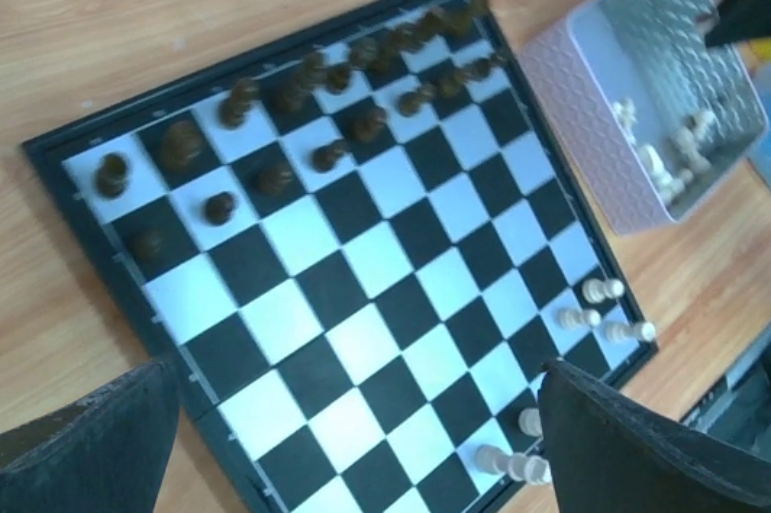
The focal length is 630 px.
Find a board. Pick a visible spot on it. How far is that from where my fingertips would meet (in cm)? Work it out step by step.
Where the fingertips would meet: pixel (359, 370), depth ≈ 14.9 cm
Board: pixel (347, 312), depth ≈ 36.4 cm
Ahead = object depth - fingertip depth = 36.4 - 14.9 = 21.5 cm
Right of the fingertips ≈ -0.9 cm
Down from the fingertips ≈ -0.9 cm
Straight-line distance = √(ahead² + right² + down²) = √(21.5² + (-0.9)² + (-0.9)²) = 21.5 cm
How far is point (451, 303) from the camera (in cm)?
39.7
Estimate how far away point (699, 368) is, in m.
0.530
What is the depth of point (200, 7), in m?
0.364
